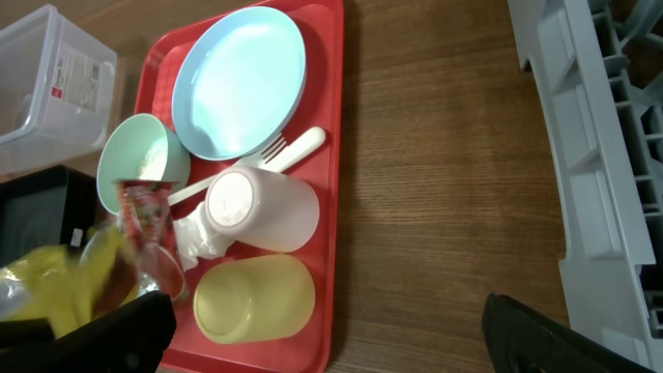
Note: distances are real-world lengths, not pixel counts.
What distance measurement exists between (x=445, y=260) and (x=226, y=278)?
0.556ft

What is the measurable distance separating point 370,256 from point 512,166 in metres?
0.14

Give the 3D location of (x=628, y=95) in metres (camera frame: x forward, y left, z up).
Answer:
(0.224, -0.202, 0.061)

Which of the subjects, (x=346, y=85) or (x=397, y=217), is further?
(x=346, y=85)

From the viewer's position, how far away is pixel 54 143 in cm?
44.9

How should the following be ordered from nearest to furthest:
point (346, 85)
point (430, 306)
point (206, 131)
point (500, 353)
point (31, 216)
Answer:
point (500, 353) → point (430, 306) → point (346, 85) → point (206, 131) → point (31, 216)

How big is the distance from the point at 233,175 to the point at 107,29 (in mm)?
491

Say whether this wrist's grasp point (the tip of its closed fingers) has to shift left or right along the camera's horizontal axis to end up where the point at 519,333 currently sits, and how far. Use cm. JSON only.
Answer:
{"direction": "right", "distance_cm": 4.6}

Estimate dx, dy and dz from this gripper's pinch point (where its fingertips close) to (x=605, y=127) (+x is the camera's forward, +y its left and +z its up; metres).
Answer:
(0.063, -0.132, 0.062)

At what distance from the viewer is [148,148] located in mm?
430

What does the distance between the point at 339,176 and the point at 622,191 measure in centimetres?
21.1

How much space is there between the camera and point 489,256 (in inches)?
10.06

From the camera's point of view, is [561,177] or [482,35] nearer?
[561,177]

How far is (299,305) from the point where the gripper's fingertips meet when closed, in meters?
0.20

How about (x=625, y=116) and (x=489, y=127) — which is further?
(x=489, y=127)

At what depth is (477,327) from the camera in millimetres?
249

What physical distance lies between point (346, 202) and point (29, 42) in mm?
547

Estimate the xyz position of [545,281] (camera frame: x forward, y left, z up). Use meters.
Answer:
(0.238, -0.155, -0.068)

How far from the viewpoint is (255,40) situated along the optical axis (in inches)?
15.73

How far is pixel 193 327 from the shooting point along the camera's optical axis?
351 millimetres

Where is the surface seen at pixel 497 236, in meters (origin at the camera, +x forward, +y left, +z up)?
(0.256, -0.130, -0.039)

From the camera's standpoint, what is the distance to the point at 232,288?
239 mm

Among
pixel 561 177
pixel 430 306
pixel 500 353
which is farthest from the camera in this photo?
pixel 430 306

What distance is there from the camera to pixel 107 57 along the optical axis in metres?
0.50

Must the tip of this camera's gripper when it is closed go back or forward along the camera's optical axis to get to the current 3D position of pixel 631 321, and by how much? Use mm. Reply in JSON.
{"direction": "forward", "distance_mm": 55}

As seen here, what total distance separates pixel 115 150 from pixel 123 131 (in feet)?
0.09

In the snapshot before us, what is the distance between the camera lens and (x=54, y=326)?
0.19 meters
